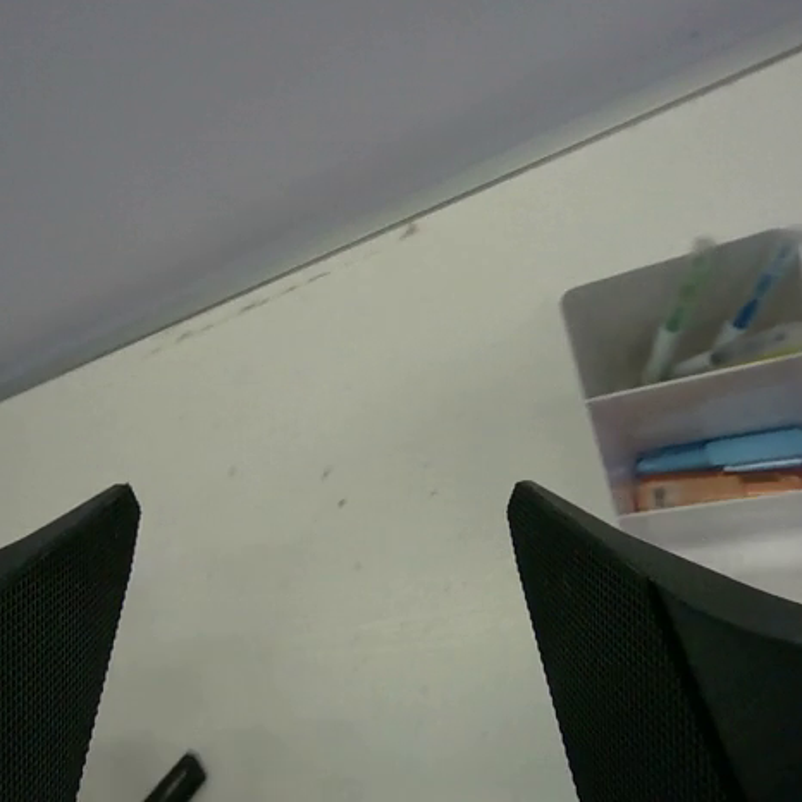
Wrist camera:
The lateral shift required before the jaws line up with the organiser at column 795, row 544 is 23 cm to the right.
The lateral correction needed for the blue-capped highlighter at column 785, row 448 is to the right.
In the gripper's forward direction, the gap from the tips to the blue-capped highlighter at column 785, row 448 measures 12 cm.
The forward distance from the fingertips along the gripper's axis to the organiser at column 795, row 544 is 8 cm.
